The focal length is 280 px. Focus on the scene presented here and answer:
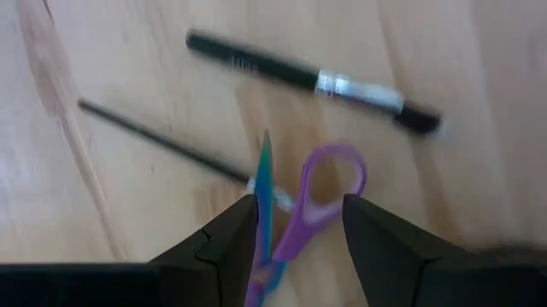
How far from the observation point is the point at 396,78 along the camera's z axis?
147 mm

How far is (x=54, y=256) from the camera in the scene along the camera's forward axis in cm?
16.7

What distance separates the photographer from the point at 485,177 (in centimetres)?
15.1

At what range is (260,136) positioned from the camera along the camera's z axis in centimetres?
15.4

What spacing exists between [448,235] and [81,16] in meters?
0.239

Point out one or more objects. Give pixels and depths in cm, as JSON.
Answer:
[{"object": "purple-handled scissors", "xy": [318, 192], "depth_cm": 15.3}, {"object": "thin dark-handled paintbrush", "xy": [162, 140], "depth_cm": 15.2}, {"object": "silver ferrule", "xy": [359, 91], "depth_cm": 14.0}]

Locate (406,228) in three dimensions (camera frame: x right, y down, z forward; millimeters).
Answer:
(35, 20, 74)

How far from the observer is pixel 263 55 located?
0.463 feet

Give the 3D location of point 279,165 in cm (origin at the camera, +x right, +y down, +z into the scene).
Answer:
(0.2, 0.5, 15.4)

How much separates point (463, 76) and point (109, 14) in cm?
19.4

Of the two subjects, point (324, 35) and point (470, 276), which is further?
point (324, 35)

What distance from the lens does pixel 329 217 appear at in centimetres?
14.5

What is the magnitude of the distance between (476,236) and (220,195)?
0.147 meters

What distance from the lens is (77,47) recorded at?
0.501ft

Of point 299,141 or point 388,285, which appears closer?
point 388,285

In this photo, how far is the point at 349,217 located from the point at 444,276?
0.154 feet

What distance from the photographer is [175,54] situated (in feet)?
0.494

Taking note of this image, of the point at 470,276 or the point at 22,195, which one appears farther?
the point at 22,195
